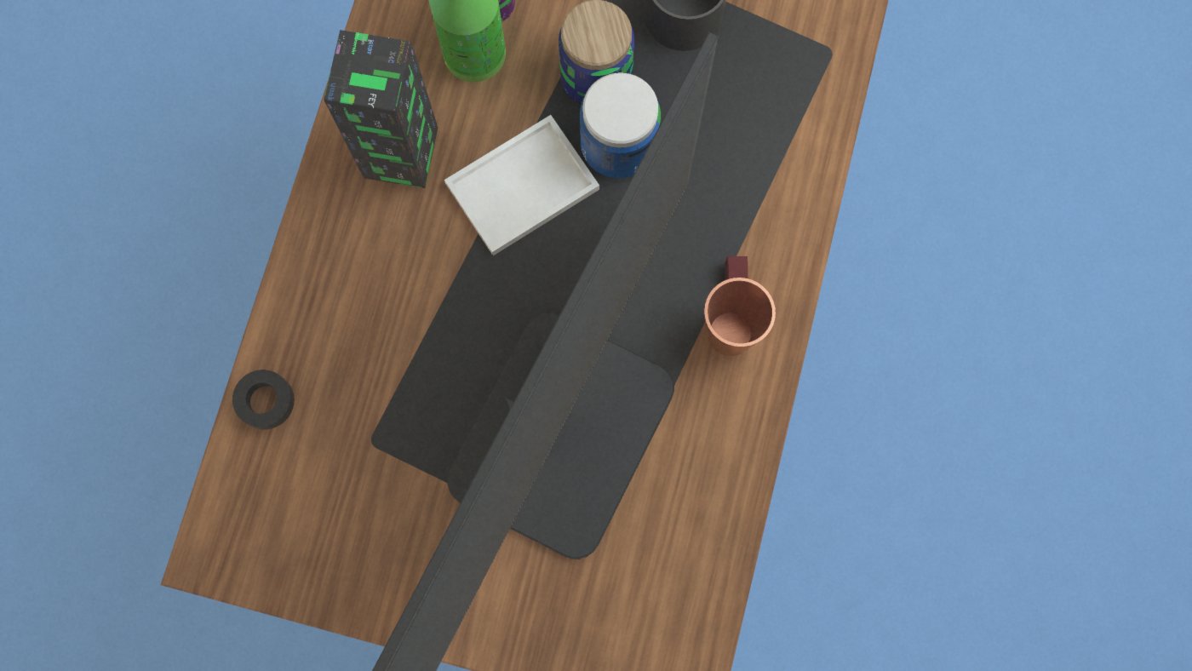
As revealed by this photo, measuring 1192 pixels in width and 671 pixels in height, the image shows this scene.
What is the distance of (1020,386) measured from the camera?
84.47 inches

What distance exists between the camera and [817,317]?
2.171 meters

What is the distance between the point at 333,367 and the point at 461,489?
18.9 cm

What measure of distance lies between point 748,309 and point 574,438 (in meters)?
0.224

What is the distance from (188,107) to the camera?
2.251 metres

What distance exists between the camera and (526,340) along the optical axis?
138.0 cm

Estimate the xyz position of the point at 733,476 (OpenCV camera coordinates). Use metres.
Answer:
(0.141, 0.145, 1.359)

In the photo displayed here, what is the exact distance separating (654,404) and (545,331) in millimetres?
137

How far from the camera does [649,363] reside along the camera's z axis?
1.375 metres

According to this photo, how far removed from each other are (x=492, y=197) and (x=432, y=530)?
1.179 ft

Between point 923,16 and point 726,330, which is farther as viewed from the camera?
point 923,16

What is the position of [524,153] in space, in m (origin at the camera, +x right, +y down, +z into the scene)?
(-0.078, -0.197, 1.433)

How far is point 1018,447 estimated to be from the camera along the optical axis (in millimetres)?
2124

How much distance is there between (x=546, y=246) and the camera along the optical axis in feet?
4.635

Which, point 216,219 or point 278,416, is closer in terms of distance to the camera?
point 278,416

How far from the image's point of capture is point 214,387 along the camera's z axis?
2145 mm
